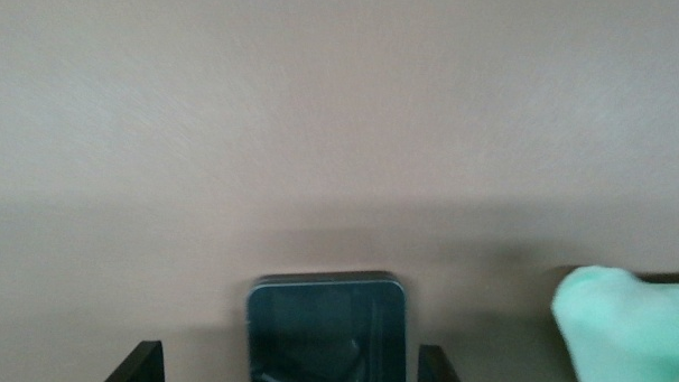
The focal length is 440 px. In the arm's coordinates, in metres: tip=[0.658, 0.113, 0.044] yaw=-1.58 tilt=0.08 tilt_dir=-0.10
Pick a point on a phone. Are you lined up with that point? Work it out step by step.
Phone: pixel (328, 361)
Where the gripper would land: (298, 323)
Offset right in the image ≈ 0.013 m
Offset up in the image ≈ -0.019 m
Image right, in the arm's axes = (cos(yaw), sin(yaw)) = (cos(-1.58), sin(-1.58)) = (-0.009, -1.000)
Image up, in the arm's axes = (-sin(yaw), cos(yaw)) = (1.000, -0.009)
Move = offset right * image right + offset up * image up = 0.013 * (-0.009, -1.000) + (-0.019) * (1.000, -0.009) = (-0.019, -0.013) m
New position = tip + move = (0.658, 0.113) + (-0.019, -0.013) = (0.639, 0.100) m
Distance to move = sqrt((-0.019)^2 + (-0.013)^2) = 0.023 m
Lined up (within 0.02 m)? 0.023 >= 0.02, so no
